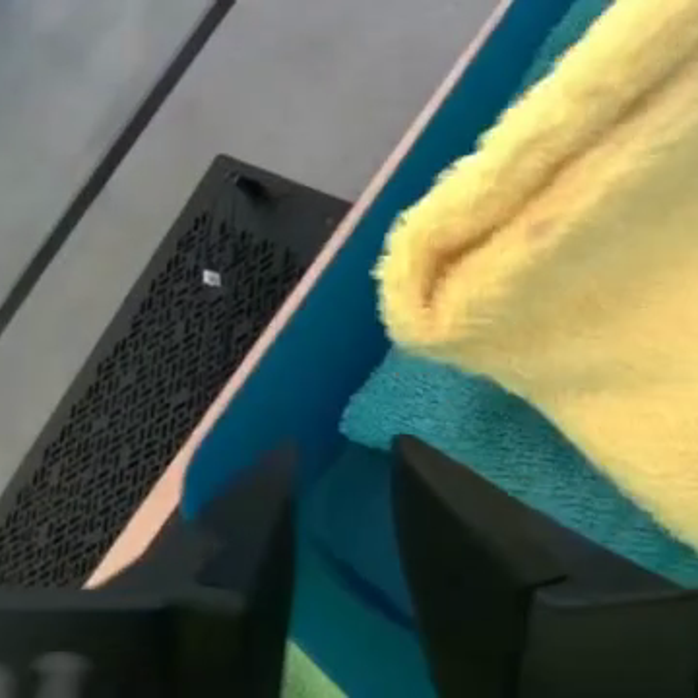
Is the teal towel seen at (419, 398) left or right of the robot hand?
right
Is the yellow towel seen at (638, 262) left or right of the robot hand?
right
Is the gripper going to be short of the yellow towel seen at (638, 262) even after moving 2 cm in the direction it points? (yes/no)
Yes
